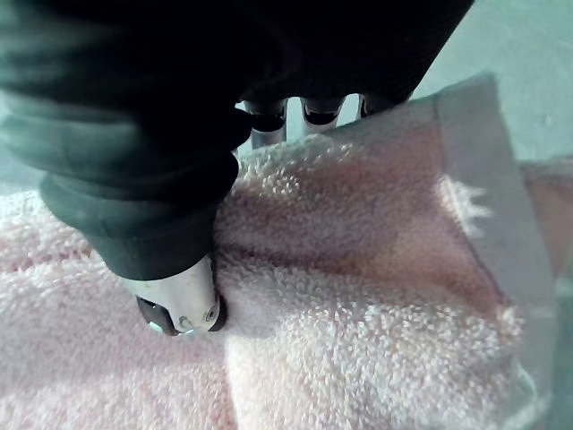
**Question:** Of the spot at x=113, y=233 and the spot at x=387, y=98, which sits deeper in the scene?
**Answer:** Looks like the spot at x=387, y=98.

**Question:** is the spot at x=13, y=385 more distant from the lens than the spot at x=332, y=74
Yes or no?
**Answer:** yes

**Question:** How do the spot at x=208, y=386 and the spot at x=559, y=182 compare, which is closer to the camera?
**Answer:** The spot at x=208, y=386, by the look of it.

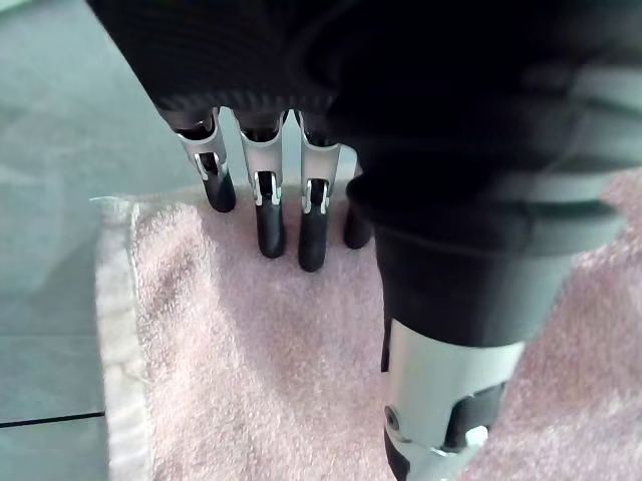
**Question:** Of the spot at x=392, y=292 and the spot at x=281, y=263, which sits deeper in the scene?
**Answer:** Looks like the spot at x=281, y=263.

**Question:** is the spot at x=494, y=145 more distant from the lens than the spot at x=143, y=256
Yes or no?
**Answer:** no

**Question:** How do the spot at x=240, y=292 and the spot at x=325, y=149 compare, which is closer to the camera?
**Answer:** The spot at x=325, y=149, by the look of it.

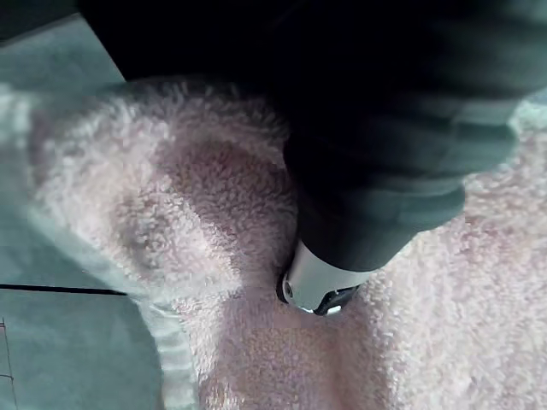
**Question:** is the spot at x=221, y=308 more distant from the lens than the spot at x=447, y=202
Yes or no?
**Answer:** yes

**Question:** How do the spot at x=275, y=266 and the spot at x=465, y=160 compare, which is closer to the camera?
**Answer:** The spot at x=465, y=160, by the look of it.

